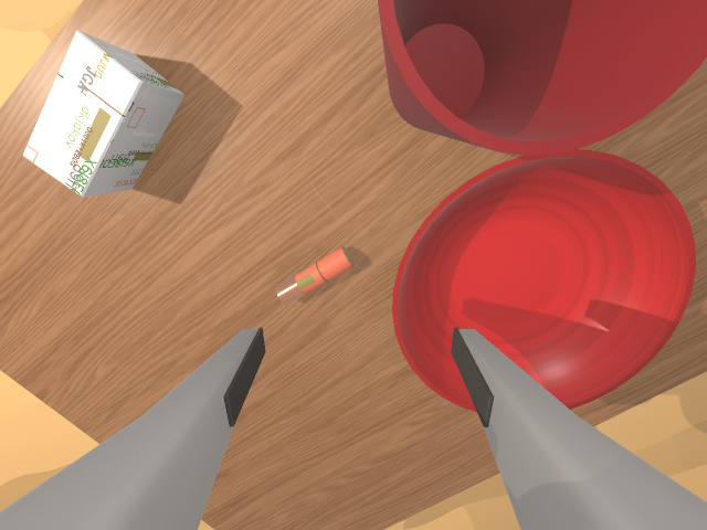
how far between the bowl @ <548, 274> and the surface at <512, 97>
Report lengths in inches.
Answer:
Around 4.5 inches, point to point.
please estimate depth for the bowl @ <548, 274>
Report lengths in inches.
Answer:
Its depth is about 7.9 inches.
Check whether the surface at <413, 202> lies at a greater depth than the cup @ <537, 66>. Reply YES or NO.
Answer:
YES.
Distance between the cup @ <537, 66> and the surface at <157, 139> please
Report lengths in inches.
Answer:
They're about 7.4 inches apart.
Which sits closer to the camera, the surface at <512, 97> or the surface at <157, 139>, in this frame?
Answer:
The surface at <512, 97> is nearer.
